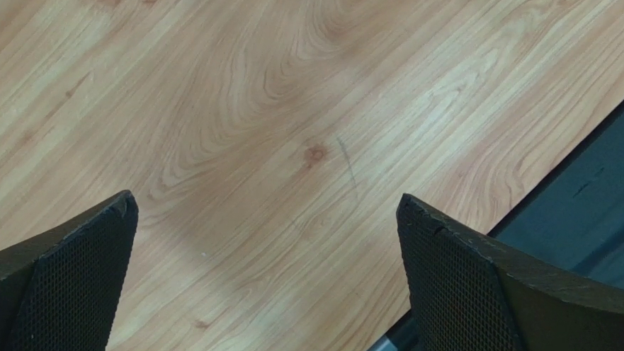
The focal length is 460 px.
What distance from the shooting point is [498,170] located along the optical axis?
31.0 cm

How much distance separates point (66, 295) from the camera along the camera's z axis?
0.310 feet

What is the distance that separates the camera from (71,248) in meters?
0.096

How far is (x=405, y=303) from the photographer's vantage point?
0.311m

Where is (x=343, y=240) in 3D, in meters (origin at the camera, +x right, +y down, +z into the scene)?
(0.019, 0.042, 0.302)

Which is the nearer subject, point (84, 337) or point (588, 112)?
point (84, 337)

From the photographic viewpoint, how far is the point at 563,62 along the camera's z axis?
1.010 ft

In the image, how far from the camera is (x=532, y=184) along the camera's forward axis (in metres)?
0.314

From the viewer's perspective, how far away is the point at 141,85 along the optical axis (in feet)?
0.907

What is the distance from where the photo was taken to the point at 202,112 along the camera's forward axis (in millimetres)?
283

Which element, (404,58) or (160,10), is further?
(404,58)

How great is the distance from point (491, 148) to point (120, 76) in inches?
9.52

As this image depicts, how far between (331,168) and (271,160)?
1.53 inches

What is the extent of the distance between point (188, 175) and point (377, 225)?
12.5cm

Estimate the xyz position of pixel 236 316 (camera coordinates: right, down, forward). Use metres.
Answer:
(-0.050, 0.091, 0.299)

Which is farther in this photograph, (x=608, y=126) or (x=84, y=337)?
(x=608, y=126)

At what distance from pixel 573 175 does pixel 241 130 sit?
0.713ft

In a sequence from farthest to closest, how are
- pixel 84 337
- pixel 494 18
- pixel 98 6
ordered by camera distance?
pixel 494 18 → pixel 98 6 → pixel 84 337

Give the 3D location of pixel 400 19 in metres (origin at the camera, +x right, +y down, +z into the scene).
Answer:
(0.055, -0.099, 0.292)

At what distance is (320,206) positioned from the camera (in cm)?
29.8

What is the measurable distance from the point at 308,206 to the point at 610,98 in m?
0.209

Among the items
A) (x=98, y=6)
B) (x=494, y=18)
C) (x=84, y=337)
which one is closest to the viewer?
(x=84, y=337)

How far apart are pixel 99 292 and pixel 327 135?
0.199 metres
